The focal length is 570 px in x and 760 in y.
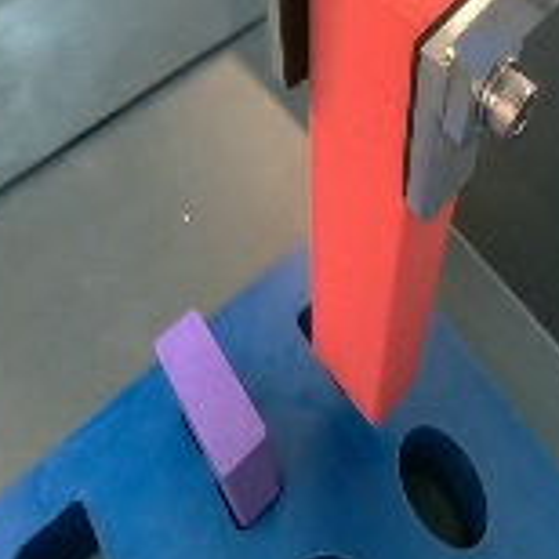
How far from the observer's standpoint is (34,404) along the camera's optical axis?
343 mm

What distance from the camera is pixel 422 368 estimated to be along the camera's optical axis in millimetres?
274

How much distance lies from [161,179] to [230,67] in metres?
0.10

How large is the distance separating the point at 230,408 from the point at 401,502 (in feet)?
0.28

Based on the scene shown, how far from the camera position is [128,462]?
0.27 metres

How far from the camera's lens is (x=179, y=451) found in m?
0.27

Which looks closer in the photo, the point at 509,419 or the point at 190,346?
the point at 190,346

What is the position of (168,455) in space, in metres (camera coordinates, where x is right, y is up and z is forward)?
(-0.050, -0.060, 0.270)

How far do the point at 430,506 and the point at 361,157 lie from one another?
0.19 m

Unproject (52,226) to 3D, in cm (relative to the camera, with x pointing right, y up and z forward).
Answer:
(-15.0, 2.7, 39.5)

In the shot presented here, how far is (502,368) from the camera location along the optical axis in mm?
322

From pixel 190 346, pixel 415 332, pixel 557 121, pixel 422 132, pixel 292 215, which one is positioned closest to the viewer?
pixel 422 132

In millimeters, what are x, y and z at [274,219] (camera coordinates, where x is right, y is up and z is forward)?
(-3, 30, 381)

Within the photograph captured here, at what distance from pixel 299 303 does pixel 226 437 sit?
0.300 ft

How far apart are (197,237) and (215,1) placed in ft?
0.53

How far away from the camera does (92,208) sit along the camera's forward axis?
1.307 ft

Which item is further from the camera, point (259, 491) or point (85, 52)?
point (85, 52)

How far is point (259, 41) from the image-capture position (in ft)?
1.49

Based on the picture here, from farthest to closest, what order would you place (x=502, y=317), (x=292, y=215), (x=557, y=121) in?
(x=292, y=215) → (x=502, y=317) → (x=557, y=121)

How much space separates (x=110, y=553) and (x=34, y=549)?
0.04 metres

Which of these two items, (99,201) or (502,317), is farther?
(99,201)

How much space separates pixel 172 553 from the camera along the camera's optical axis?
0.25 m

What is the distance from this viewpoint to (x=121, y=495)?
0.27m
